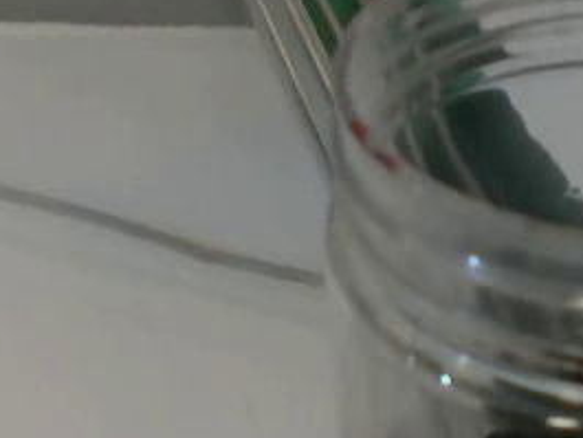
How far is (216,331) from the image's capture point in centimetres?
72.0

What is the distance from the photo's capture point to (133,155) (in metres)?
0.815

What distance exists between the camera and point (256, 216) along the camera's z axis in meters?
0.795

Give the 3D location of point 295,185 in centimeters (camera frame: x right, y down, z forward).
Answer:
(0.3, -2.0, 82.0)

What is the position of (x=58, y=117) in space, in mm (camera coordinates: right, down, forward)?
(-143, -62, 827)

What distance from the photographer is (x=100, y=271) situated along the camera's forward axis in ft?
2.416

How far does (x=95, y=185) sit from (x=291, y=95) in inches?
6.17

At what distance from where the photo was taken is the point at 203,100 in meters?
0.870

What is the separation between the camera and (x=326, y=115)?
81.1cm

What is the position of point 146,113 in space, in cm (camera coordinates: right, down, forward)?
(-9.2, -6.7, 84.7)

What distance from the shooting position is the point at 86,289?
0.725 meters

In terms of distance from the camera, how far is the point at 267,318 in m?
0.735

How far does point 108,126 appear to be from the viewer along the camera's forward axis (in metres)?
0.831
